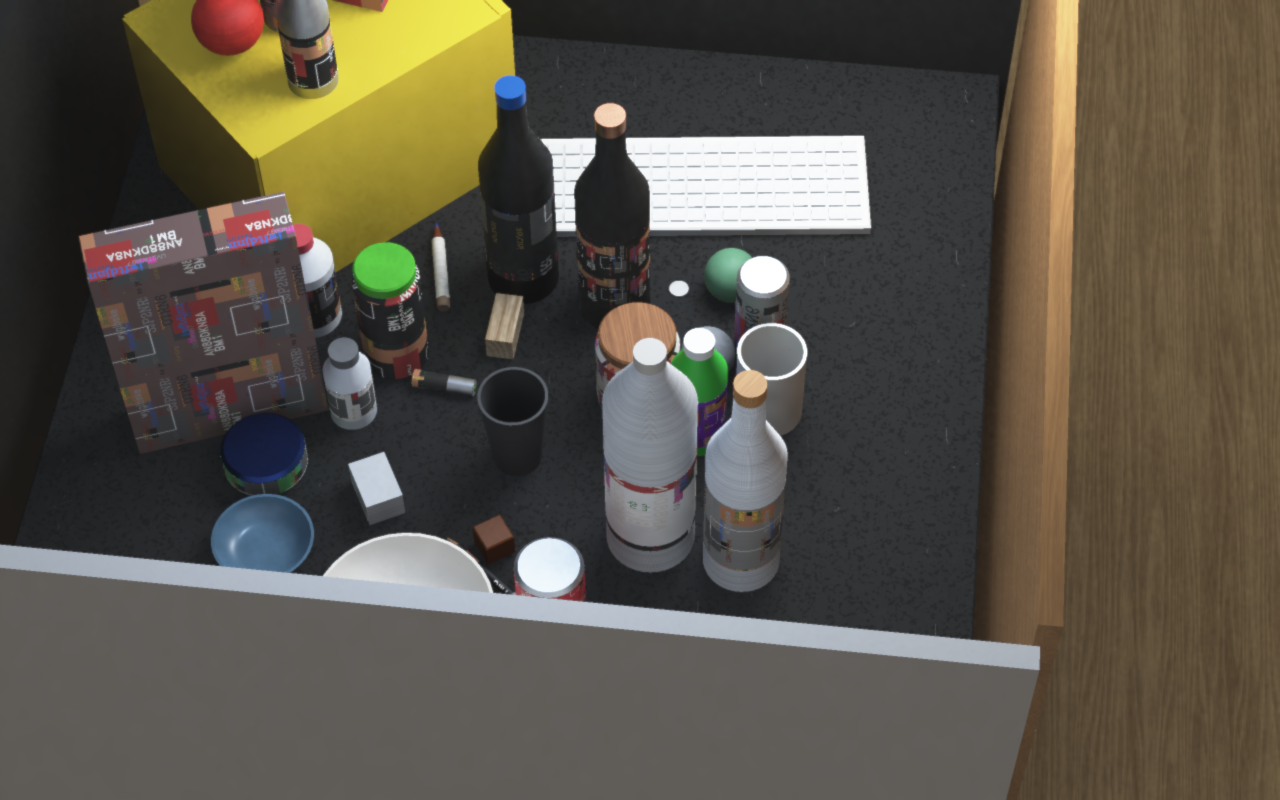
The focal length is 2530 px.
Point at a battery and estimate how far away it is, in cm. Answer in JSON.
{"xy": [444, 382], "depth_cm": 260.8}
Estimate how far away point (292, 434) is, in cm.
255.1
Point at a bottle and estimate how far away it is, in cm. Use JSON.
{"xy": [349, 385], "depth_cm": 253.4}
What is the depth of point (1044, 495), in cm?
208.0
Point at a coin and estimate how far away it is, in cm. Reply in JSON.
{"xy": [678, 288], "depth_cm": 269.5}
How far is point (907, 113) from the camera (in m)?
2.835
